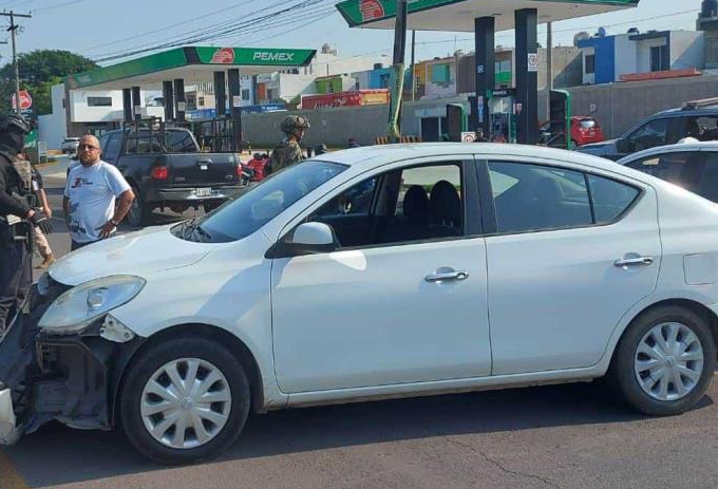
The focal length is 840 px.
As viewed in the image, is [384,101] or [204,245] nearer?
[204,245]

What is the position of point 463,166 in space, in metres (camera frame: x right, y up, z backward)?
(0.63, 0.48, -5.19)

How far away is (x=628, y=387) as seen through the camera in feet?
17.5

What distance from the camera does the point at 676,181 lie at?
25.2 feet

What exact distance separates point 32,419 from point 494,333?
261cm

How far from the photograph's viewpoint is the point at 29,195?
240 inches

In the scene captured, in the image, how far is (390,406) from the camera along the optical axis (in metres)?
5.60

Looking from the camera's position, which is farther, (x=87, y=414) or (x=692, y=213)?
(x=692, y=213)

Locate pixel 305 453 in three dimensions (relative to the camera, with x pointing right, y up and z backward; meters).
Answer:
(-0.30, -1.16, -4.75)

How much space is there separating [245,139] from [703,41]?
28.5m

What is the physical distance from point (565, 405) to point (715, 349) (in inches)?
38.2

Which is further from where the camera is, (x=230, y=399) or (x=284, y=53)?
(x=284, y=53)

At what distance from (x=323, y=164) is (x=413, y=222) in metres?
0.70

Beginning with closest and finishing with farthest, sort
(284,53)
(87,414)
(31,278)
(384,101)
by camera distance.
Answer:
(87,414) < (31,278) < (284,53) < (384,101)

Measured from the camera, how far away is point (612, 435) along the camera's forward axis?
5.15 metres

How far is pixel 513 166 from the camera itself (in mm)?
5263

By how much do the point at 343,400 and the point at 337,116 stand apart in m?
42.1

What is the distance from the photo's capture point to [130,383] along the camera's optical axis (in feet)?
14.1

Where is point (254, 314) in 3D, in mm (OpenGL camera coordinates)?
(-557, -371, -4486)

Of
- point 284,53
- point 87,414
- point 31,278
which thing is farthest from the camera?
point 284,53

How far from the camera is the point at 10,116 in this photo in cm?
602

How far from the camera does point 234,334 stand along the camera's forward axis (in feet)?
14.6

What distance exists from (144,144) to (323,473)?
1288 cm
